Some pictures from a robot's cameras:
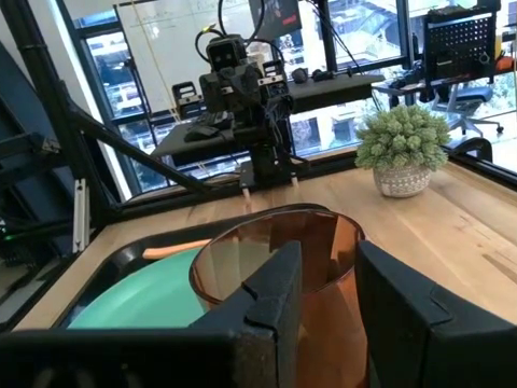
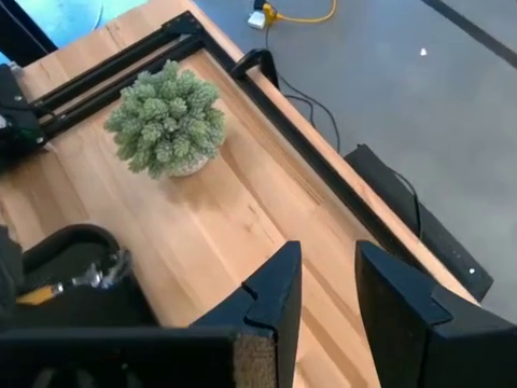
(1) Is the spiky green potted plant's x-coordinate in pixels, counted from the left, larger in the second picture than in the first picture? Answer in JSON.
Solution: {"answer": "no"}
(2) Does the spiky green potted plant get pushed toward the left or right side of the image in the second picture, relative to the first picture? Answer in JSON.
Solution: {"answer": "left"}
